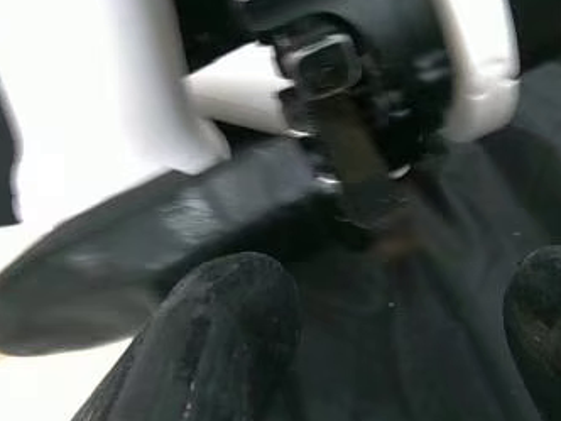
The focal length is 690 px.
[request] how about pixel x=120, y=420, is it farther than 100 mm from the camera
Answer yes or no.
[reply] no
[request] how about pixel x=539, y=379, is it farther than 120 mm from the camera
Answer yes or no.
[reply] no
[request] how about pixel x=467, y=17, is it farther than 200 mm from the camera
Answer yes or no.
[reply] no
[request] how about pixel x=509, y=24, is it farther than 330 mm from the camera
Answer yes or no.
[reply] no
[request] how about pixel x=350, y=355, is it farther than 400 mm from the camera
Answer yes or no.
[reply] no
